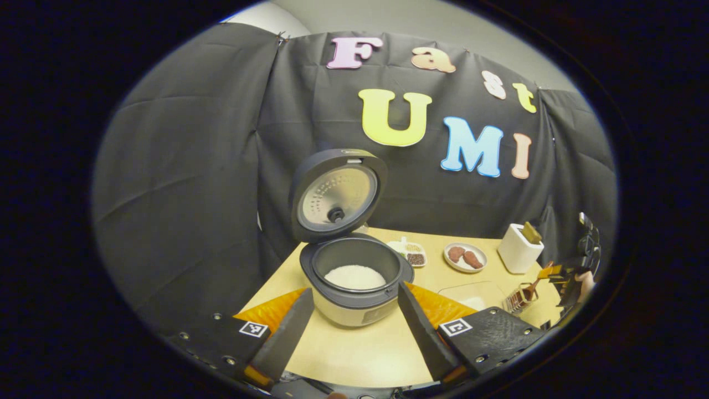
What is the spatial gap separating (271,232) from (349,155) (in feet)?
2.97

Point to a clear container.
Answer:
(471, 294)

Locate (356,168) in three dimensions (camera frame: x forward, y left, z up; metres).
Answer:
(0.382, -0.001, 0.091)

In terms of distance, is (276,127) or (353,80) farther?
(276,127)

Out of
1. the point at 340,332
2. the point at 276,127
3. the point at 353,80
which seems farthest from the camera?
the point at 276,127

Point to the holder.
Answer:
[520, 298]

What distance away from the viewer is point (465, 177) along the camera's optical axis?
77.2cm

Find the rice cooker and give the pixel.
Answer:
(355,301)

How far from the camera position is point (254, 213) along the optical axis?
33.92 inches

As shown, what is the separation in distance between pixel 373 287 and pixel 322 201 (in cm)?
28.0

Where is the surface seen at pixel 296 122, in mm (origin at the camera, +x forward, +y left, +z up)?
(783, 308, 486)

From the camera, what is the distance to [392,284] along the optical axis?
33.7 cm

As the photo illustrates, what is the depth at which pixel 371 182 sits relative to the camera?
445 mm

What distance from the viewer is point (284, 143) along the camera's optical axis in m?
0.82

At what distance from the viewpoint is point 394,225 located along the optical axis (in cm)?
91.0

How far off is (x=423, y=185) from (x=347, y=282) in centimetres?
63.0

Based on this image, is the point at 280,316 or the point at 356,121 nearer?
the point at 280,316

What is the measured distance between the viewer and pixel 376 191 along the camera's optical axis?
0.47 meters

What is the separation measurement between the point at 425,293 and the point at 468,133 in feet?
2.98

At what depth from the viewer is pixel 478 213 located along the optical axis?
817mm
